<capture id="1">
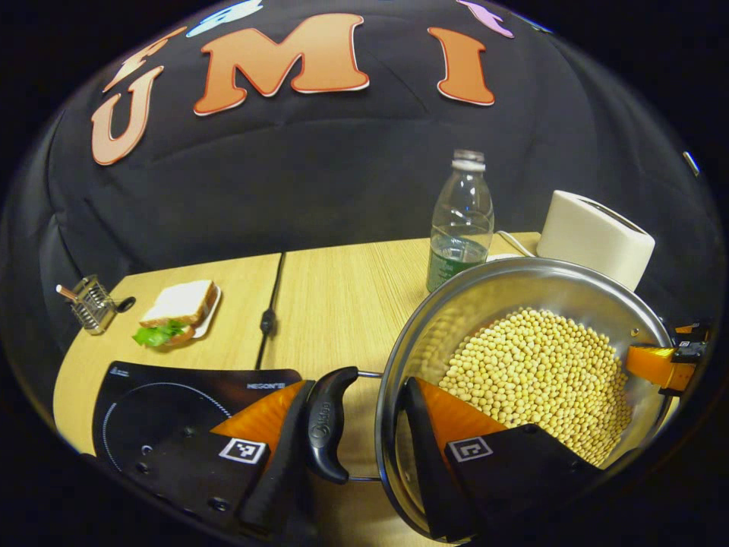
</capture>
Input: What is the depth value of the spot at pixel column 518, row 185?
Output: approx. 19.1 inches
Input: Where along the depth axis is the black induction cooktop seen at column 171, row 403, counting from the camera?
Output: approx. 5.1 inches
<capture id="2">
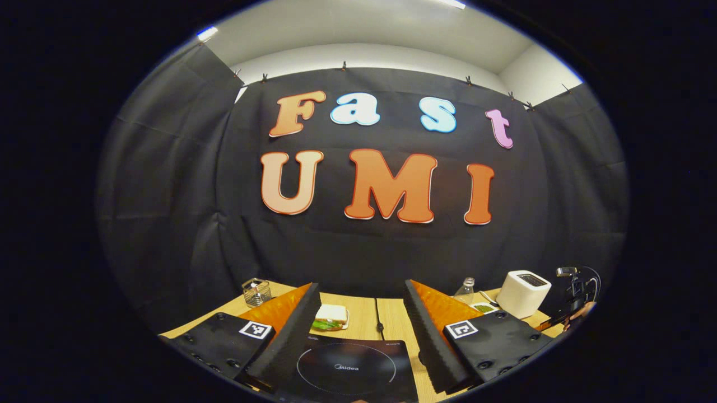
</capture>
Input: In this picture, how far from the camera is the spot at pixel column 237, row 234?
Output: approx. 28.9 inches
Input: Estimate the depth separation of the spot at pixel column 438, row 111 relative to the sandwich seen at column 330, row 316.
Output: approx. 9.2 inches
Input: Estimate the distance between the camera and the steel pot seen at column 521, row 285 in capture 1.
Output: approx. 7.2 inches
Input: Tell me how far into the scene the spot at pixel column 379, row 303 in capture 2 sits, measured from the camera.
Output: approx. 23.3 inches
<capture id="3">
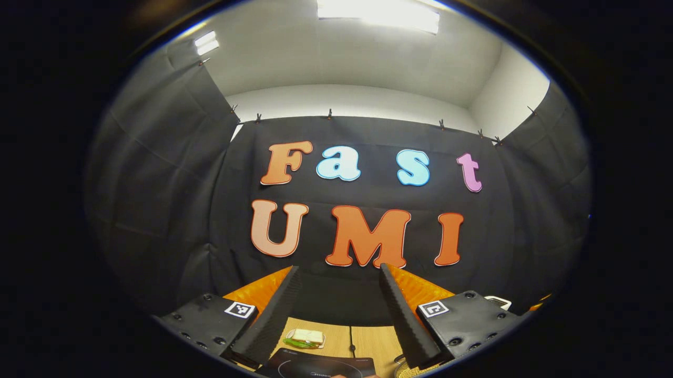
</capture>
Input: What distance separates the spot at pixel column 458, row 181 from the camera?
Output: approx. 27.3 inches
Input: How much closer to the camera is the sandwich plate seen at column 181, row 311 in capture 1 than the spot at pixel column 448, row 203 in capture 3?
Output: 16.5 inches
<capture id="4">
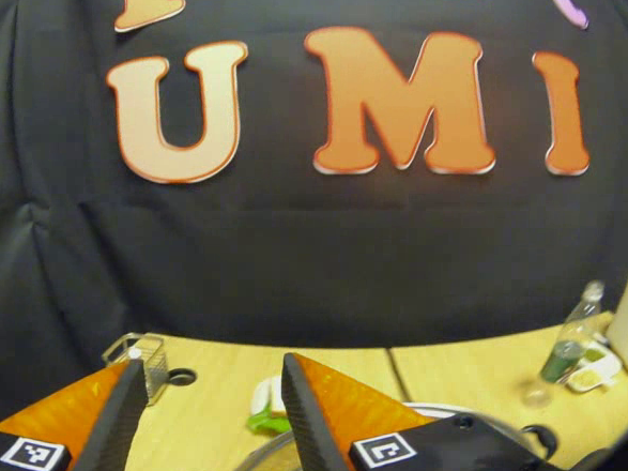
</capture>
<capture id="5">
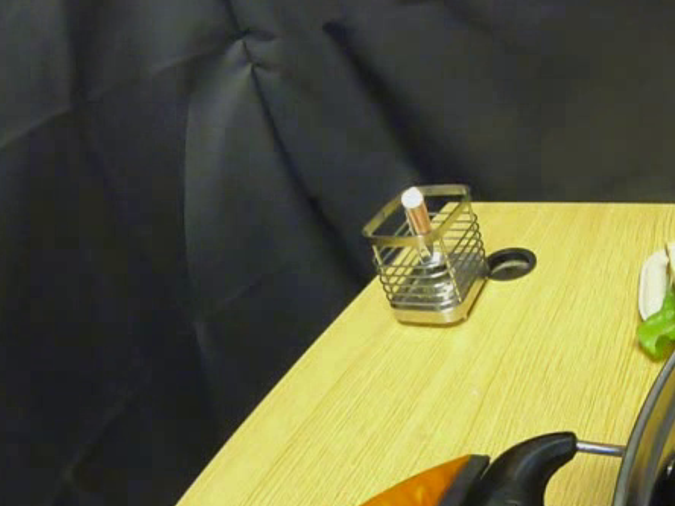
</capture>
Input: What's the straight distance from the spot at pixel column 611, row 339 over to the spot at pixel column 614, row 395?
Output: approx. 2.7 inches
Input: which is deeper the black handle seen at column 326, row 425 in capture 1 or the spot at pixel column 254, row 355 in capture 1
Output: the spot at pixel column 254, row 355 in capture 1
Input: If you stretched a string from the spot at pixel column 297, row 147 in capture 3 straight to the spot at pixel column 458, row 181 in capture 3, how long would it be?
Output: approx. 35.3 inches
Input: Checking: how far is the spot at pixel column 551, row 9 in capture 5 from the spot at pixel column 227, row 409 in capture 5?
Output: approx. 30.5 inches
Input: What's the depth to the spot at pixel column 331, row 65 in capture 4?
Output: approx. 20.6 inches
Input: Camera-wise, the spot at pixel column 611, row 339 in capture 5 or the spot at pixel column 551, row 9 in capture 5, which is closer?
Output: the spot at pixel column 611, row 339 in capture 5
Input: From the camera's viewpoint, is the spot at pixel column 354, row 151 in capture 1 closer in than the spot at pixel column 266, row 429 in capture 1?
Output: no
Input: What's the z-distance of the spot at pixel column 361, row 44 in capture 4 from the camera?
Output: approx. 20.2 inches
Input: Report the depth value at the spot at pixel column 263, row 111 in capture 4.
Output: approx. 21.8 inches
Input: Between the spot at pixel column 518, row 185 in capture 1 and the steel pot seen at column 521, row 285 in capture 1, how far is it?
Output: approx. 18.6 inches
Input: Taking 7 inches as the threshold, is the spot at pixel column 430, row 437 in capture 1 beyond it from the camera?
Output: no
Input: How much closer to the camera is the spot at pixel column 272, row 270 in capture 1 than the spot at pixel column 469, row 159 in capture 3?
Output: 11.7 inches
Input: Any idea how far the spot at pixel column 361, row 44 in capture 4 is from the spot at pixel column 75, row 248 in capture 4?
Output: approx. 30.2 inches
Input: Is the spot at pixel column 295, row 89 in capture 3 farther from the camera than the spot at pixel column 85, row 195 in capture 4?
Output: yes
